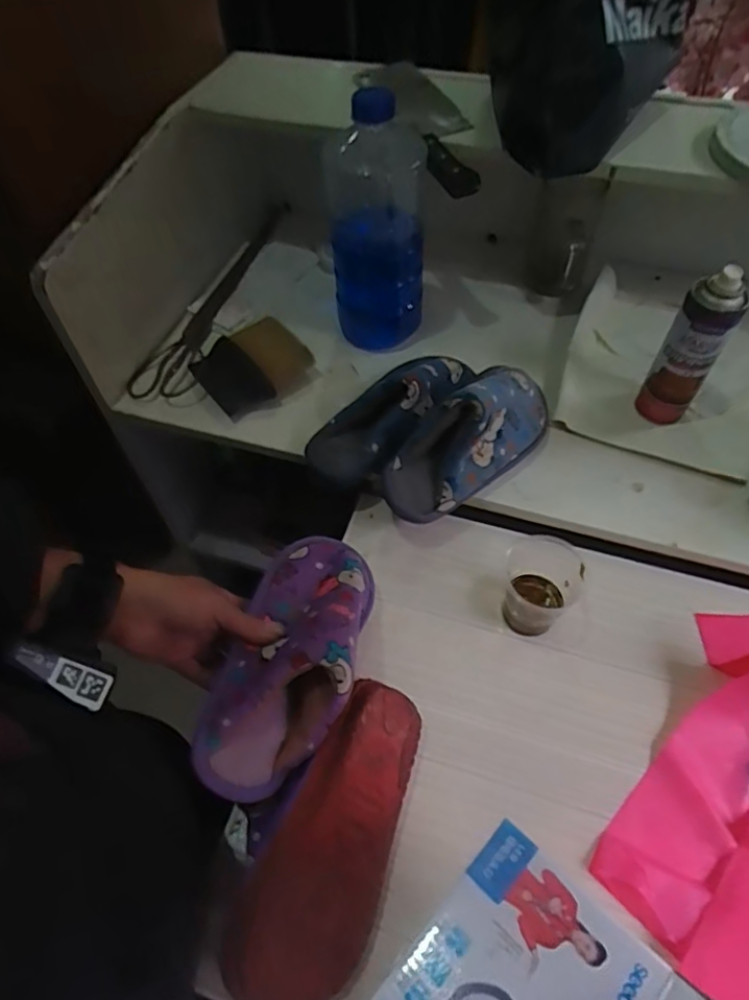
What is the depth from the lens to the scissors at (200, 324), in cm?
77.6
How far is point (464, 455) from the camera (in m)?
0.53
